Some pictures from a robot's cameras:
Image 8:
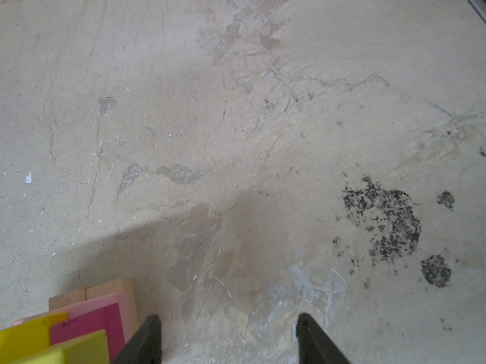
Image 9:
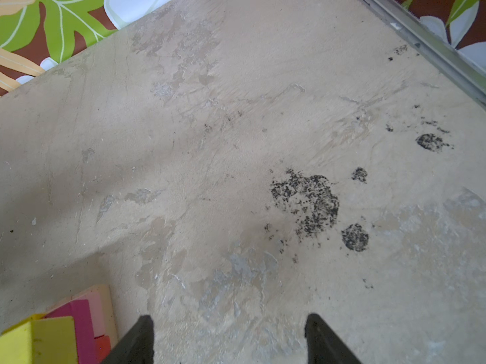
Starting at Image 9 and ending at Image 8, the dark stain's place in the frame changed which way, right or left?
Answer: Right
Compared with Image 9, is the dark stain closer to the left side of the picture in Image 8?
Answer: No
